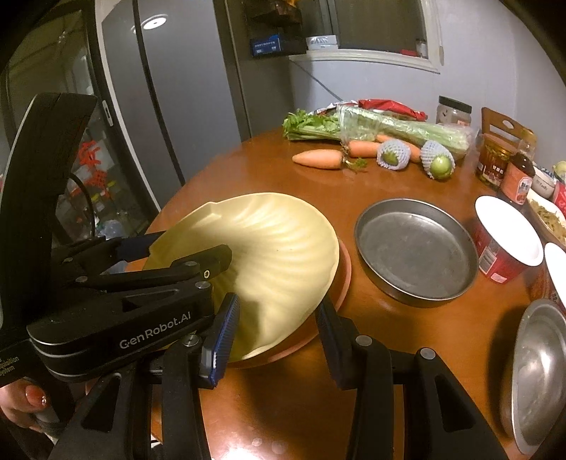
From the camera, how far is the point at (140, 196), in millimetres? That's 1425 mm.
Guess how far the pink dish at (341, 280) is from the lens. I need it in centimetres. Approximately 17.1 cm.
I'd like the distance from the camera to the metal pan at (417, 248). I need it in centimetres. Its depth is about 19.6 cm.
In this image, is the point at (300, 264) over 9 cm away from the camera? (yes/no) yes
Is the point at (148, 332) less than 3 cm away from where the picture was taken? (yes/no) no
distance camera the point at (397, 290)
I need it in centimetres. Roughly 14.9 cm.
